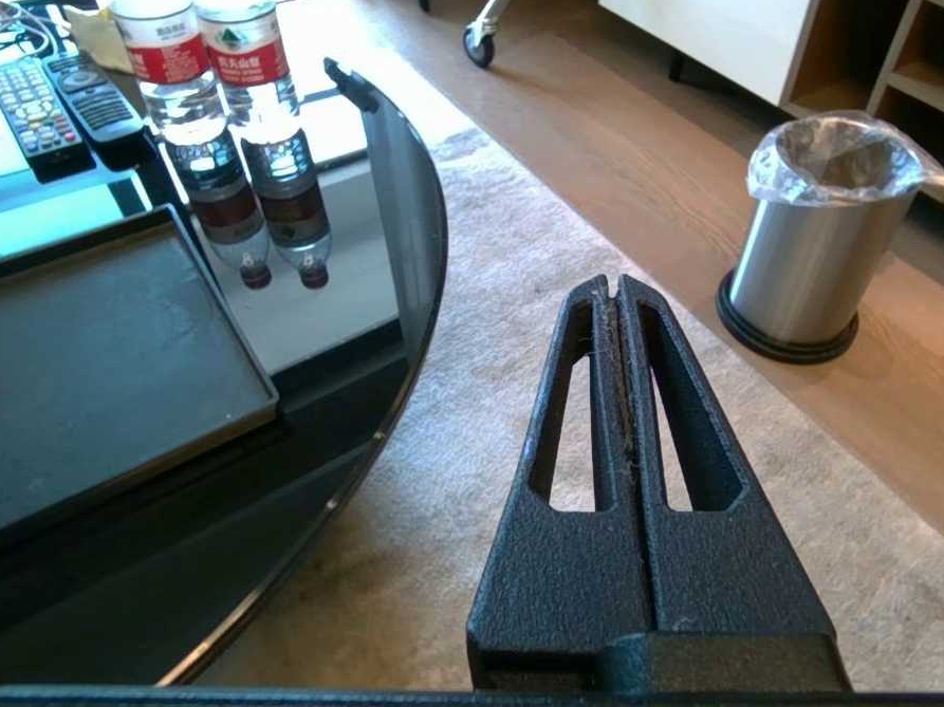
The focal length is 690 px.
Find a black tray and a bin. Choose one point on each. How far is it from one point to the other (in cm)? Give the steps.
Black tray: at (55, 369), depth ≈ 46.5 cm
Bin: at (811, 241), depth ≈ 94.2 cm
Offset across the image ≈ 70.9 cm
Depth offset = 94.2 - 46.5 = 47.7 cm
Distance = √(offset across the image² + depth offset²) = √(70.9² + 47.7²) = 85.5 cm
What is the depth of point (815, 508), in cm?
91.6
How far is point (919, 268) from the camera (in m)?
1.253
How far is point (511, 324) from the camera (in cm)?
111.8
